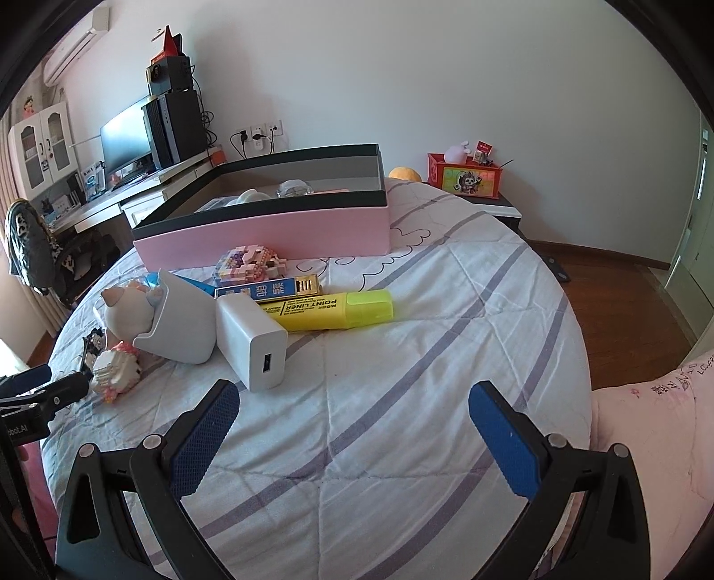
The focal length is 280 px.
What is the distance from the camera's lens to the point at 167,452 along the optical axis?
58mm

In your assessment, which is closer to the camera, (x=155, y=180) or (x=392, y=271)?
(x=392, y=271)

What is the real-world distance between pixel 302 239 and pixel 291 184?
137 millimetres

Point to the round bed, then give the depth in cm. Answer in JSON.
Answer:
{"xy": [402, 401], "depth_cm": 13.4}

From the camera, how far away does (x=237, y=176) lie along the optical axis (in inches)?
16.05

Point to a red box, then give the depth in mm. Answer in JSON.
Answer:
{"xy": [464, 178], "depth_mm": 1085}

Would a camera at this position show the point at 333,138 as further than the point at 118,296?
Yes

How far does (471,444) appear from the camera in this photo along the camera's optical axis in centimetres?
11.1

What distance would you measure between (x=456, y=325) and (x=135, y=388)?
22.7 cm

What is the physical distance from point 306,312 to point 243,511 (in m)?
0.123

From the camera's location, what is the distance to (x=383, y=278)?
8.30 inches

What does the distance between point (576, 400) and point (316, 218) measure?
0.757ft

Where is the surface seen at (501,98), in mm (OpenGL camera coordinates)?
(754, 1046, -937)

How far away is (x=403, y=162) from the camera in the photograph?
126.0 centimetres

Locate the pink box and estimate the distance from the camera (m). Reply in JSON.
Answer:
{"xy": [277, 227], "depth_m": 0.225}

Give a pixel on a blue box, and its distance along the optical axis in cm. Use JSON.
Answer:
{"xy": [267, 289], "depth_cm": 18.9}

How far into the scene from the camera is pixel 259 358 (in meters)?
0.134

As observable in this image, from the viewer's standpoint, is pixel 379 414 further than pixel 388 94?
No

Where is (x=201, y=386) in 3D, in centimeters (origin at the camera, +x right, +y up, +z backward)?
(-9.4, -5.1, -14.9)

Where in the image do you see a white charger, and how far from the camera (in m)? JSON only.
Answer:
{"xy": [254, 338], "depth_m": 0.128}

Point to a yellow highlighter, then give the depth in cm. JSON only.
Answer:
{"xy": [330, 309], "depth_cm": 17.2}

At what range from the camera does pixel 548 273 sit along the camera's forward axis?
0.204m

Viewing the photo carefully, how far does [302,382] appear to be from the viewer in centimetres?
14.9
